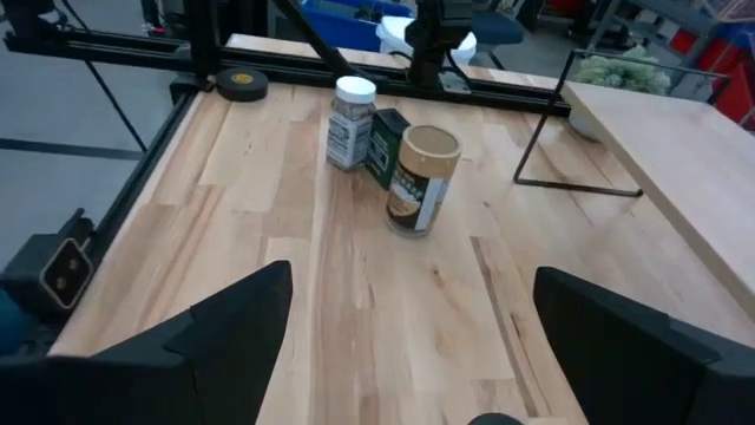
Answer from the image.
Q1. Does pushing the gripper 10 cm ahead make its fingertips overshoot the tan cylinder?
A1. Nope

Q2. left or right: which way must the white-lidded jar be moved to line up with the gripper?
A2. Right

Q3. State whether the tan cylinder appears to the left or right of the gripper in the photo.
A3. Right

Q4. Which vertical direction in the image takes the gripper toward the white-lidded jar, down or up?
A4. Up

